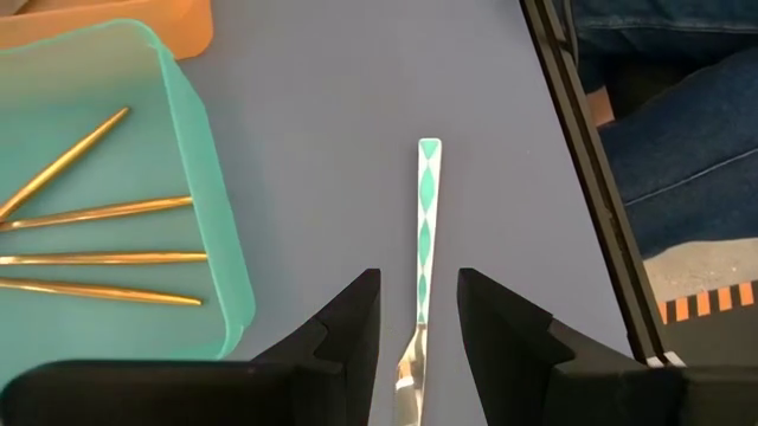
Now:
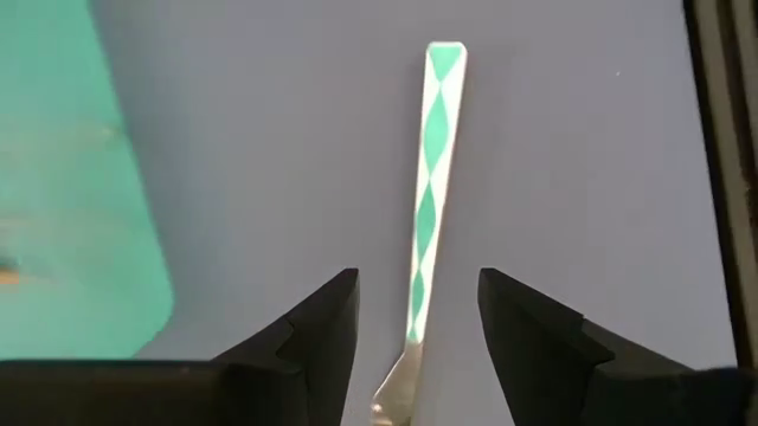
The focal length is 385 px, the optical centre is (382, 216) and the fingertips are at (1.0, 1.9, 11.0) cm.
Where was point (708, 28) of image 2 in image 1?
[575, 134]
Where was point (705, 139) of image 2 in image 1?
[583, 188]
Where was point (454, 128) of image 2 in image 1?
[437, 186]
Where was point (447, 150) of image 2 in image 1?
[434, 199]
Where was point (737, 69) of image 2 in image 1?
[594, 156]
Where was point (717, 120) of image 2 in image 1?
[587, 178]
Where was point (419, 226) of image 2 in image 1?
[421, 247]
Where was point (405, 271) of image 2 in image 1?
[413, 274]
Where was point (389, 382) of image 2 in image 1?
[408, 351]
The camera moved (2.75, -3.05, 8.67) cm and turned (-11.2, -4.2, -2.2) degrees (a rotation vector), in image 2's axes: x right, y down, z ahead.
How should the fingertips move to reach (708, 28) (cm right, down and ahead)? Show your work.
Same point in image 1: (575, 134)
Lens distortion: small
Corrected for the turn = (575, 134) rotated by (11.2, 4.2, 2.2) degrees = (631, 54)
Disparity in x = 631 − 708 = -77 px
Pixels from centre = 631 − 382 = 249 px
Depth = (focal length × move right − pixels from centre × move ahead) / disparity = (385 × 2.75 − 249 × 8.67) / (-77) = (1058.75 − 2158.83) / (-77) = -1100.08 / (-77) = 14.3 cm
Right of the camera ≈ 12.3 cm
Down from the camera ≈ -7.1 cm
Offset = (right, down, depth) − fingertips = (12.3, -7.1, 14.3) − (1.0, 1.9, 11.0) = (11.3, -9.0, 3.3) cm
Between the fingers? no
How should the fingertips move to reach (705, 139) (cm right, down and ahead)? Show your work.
Same point in image 1: (583, 188)
Lens distortion: small
Corrected for the turn = (583, 188) rotated by (11.2, 4.2, 2.2) degrees = (631, 116)
Disparity in x = 631 − 705 = -74 px
Pixels from centre = 631 − 382 = 249 px
Depth = (focal length × move right − pixels from centre × move ahead) / disparity = (385 × 2.75 − 249 × 8.67) / (-74) = (1058.75 − 2158.83) / (-74) = -1100.08 / (-74) = 14.9 cm
Right of the camera ≈ 12.7 cm
Down from the camera ≈ -3.1 cm
Offset = (right, down, depth) − fingertips = (12.7, -3.1, 14.9) − (1.0, 1.9, 11.0) = (11.7, -5.0, 3.9) cm
Between the fingers? no
